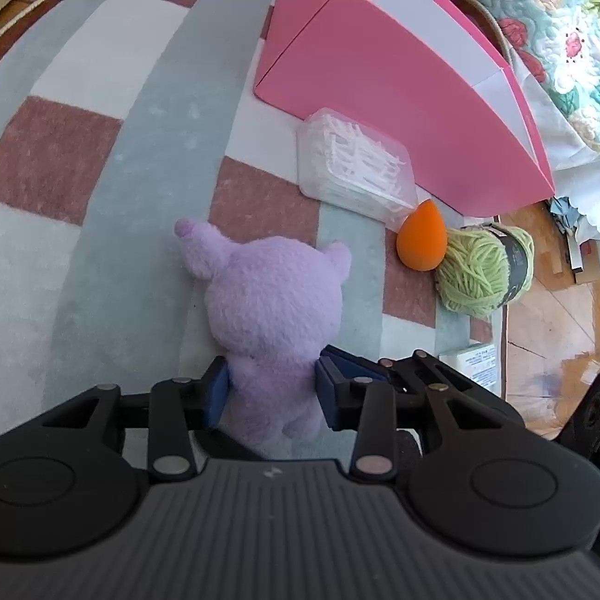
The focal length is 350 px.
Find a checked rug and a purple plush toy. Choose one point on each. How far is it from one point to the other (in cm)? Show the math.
Checked rug: at (50, 152), depth: about 14.4 cm
Purple plush toy: at (271, 294), depth: about 14.3 cm
Offset across the image: about 13.6 cm
Depth offset = 14.4 - 14.3 = 0.1 cm
Straight-line distance = sqrt(offset across the image^2 + depth offset^2) = sqrt(13.6^2 + 0.1^2) = 13.6 cm
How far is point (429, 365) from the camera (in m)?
0.175
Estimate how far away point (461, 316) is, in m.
0.289
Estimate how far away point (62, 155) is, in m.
0.147
